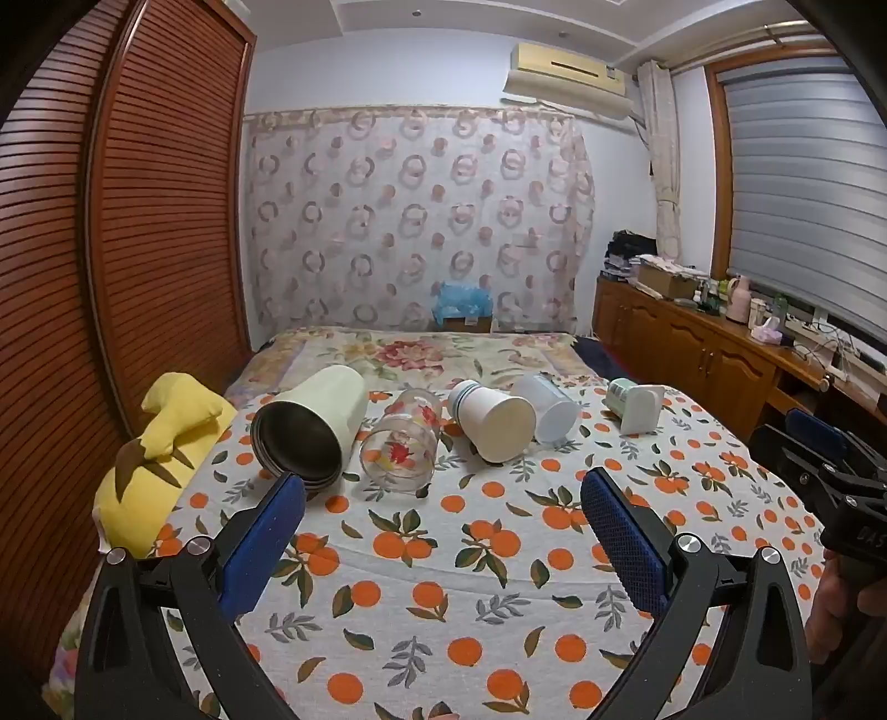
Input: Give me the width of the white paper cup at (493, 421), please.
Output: 6.5 cm.
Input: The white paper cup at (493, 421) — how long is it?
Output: 9.5 cm.
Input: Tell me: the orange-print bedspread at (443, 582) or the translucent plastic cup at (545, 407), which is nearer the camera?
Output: The orange-print bedspread.
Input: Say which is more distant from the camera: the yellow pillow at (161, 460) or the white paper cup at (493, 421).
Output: The yellow pillow.
